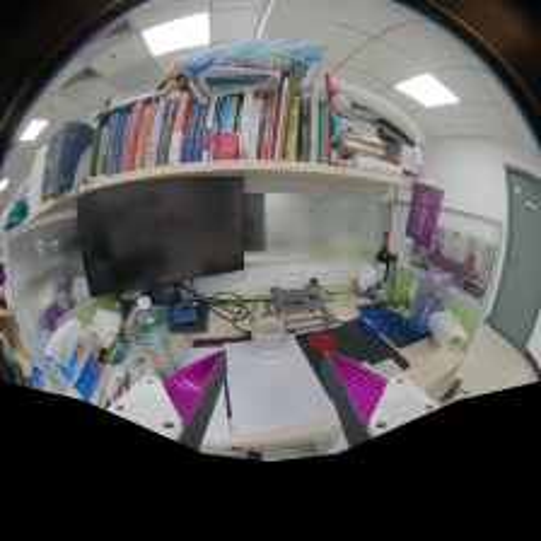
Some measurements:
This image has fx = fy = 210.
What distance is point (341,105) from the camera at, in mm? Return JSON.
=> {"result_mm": 475}
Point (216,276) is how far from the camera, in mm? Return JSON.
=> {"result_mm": 775}
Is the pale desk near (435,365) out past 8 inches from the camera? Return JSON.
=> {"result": true}
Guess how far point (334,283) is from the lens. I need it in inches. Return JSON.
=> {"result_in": 34.5}
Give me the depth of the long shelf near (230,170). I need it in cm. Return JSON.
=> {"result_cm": 48.4}
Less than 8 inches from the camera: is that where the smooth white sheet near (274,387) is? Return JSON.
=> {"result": false}
